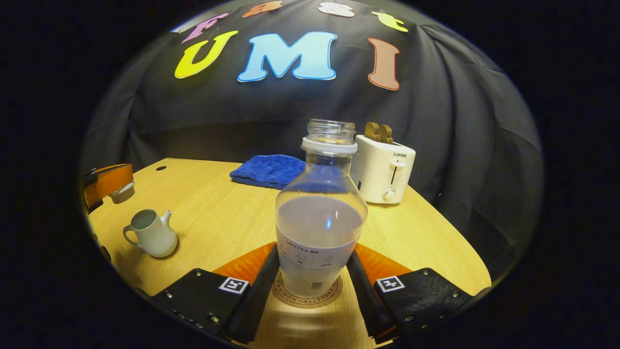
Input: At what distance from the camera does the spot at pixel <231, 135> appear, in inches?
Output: About 19.1 inches from the camera.
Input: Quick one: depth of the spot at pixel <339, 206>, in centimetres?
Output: Its depth is about 8.6 centimetres.
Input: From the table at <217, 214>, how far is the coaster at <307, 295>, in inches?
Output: Around 9.5 inches.
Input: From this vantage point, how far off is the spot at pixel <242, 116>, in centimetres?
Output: About 45.5 centimetres from the camera.
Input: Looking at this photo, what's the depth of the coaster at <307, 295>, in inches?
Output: I'd estimate 4.6 inches.
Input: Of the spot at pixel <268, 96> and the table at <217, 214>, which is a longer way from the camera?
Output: My answer is the spot at pixel <268, 96>.
